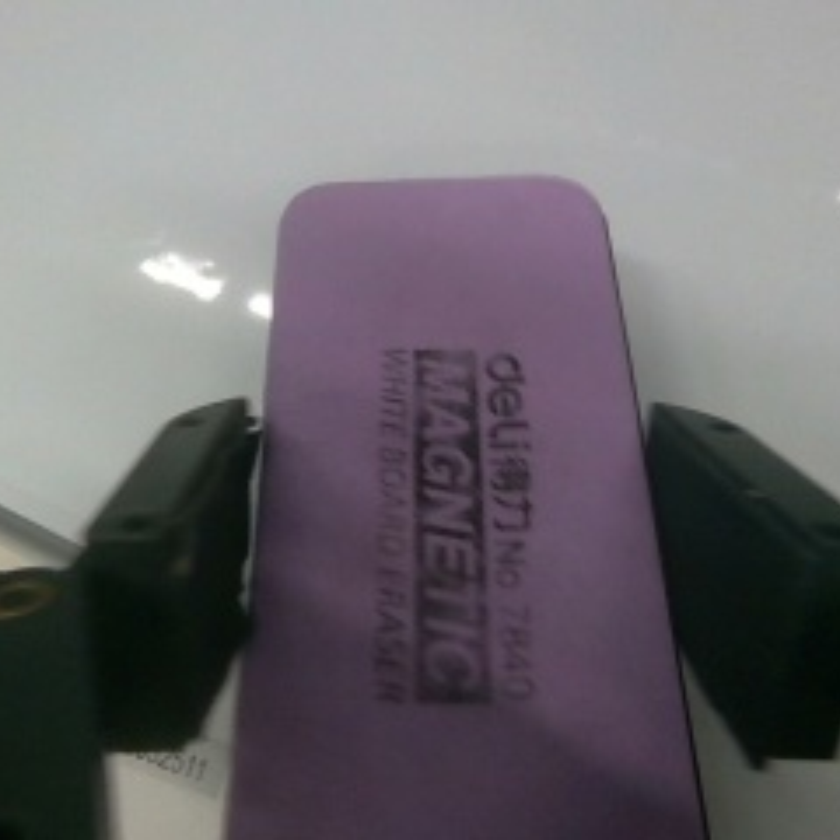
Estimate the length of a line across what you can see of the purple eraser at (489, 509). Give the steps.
Real span: about 4.4 cm
Opposite edges: (260, 509), (649, 509)
Apparent span = 649 - 260 = 389 px
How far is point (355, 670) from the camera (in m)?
0.080
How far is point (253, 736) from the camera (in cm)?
7.9
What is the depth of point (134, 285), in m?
0.157
